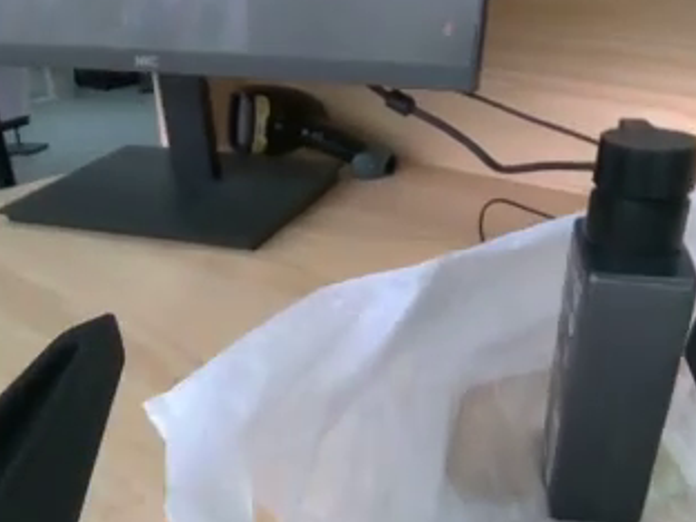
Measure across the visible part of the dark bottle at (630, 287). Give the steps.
Actual span ≈ 13.8 cm
Edges: (594, 520), (656, 127)
Span in pixels = √((656 - 594)² + (520 - 127)²) = 398 px
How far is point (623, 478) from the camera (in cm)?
25.9
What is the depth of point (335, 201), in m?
0.60
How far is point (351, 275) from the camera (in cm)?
48.1
